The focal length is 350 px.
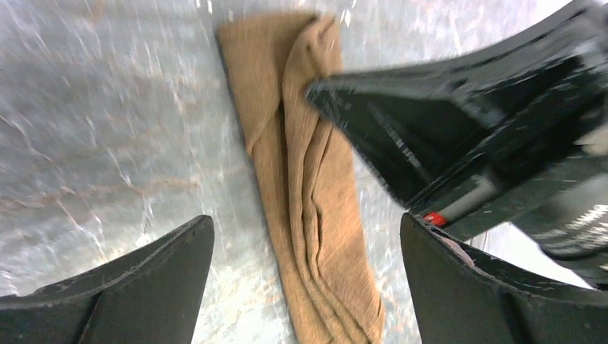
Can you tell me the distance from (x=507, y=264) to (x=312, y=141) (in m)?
0.151

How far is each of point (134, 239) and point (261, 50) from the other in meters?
0.121

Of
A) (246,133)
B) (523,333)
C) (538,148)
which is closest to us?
(523,333)

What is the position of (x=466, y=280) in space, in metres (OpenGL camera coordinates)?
(0.041, -0.028, -0.086)

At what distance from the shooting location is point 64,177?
0.151 metres

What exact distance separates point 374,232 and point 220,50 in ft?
0.713

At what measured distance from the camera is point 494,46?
0.471 feet

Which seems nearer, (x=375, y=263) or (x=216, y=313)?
(x=216, y=313)

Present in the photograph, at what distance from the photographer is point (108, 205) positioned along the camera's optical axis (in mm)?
165

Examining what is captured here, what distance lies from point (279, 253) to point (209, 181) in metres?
0.073

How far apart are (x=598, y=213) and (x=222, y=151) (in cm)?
17.8

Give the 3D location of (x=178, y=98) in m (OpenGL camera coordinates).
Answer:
(-0.067, 0.039, -0.185)

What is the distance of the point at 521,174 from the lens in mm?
123

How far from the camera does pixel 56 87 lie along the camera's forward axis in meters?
0.147

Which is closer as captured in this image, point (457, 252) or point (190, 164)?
point (457, 252)

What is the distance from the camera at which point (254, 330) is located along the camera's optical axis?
23.4cm

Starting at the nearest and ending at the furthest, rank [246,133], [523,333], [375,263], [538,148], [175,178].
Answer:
1. [523,333]
2. [538,148]
3. [175,178]
4. [246,133]
5. [375,263]

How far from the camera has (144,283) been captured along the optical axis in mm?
87

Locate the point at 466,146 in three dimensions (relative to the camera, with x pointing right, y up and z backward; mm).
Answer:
(67, 10, -141)

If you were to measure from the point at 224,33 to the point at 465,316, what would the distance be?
0.178 m

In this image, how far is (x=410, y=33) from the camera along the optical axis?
34.9 centimetres

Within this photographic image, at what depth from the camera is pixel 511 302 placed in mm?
67

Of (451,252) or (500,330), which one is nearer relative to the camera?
(500,330)
